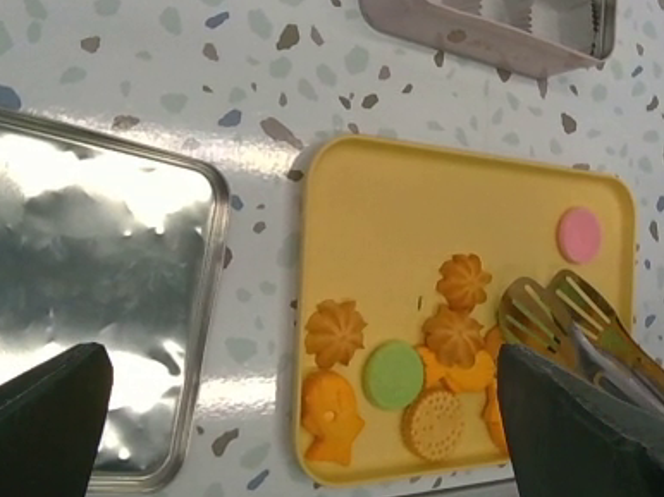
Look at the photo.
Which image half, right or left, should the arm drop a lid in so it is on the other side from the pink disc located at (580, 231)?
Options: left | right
left
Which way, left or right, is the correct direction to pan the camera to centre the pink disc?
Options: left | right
right
